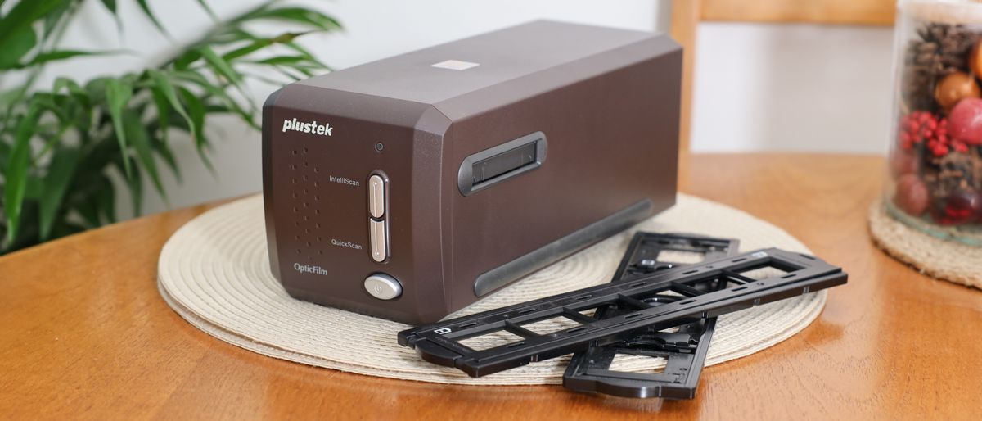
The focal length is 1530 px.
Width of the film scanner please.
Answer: 144 mm
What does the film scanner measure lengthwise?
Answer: 247 mm
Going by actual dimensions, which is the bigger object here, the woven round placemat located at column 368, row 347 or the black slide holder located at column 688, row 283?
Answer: the woven round placemat
